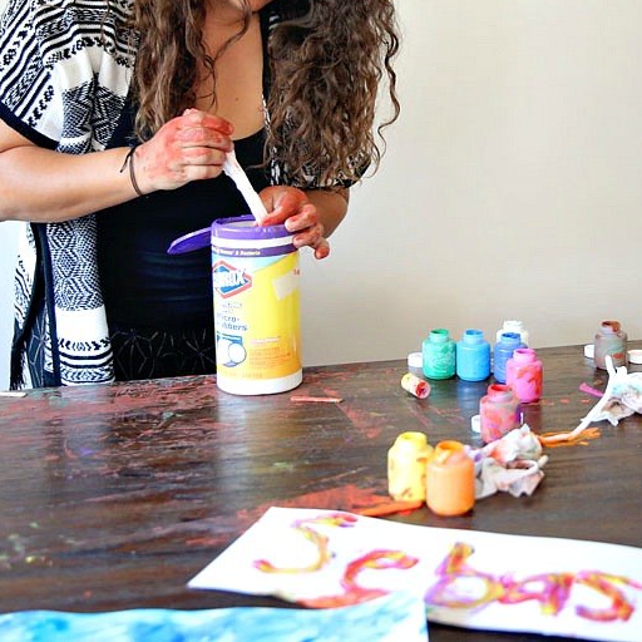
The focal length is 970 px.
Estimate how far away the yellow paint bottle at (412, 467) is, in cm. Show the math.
Opposite edges: (413, 431), (401, 502)
True size ≈ 7.3 cm
Apparent size = √((413 − 401)² + (502 − 431)²) = 72 px
Depth = focal length × true size ÷ apparent size = 970 × 7.3 ÷ 72 = 98.3 cm
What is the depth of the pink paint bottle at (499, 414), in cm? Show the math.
Opposite edges: (495, 383), (494, 441)
True size ≈ 6.6 cm
Apparent size = √((495 − 494)² + (441 − 383)²) = 58 px
Depth = focal length × true size ÷ apparent size = 970 × 6.6 ÷ 58 = 110.4 cm
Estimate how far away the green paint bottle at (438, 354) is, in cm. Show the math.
Opposite edges: (438, 328), (438, 380)
True size ≈ 7.2 cm
Apparent size = 380 − 328 = 52 px
Depth = focal length × true size ÷ apparent size = 970 × 7.2 ÷ 52 = 134.3 cm
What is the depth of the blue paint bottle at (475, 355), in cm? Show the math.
Opposite edges: (473, 329), (472, 382)
True size ≈ 7.4 cm
Apparent size = √((473 − 472)² + (382 − 329)²) = 53 px
Depth = focal length × true size ÷ apparent size = 970 × 7.4 ÷ 53 = 135.4 cm
